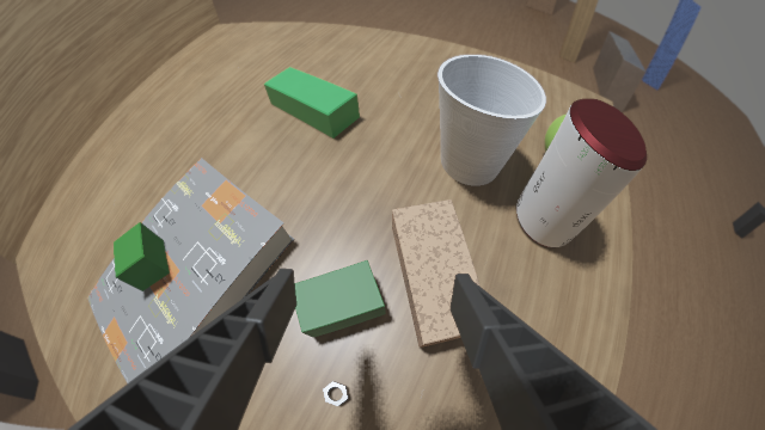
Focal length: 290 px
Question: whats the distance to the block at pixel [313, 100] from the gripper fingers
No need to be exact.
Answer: 0.24 m

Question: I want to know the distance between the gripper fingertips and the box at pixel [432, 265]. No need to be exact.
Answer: 0.09 m

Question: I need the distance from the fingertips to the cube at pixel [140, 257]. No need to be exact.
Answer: 0.19 m

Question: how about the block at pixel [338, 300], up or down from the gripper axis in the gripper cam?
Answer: down

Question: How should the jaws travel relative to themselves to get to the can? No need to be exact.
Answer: right 0.13 m, up 0.05 m and forward 0.05 m

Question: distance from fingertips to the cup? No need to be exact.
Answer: 0.14 m

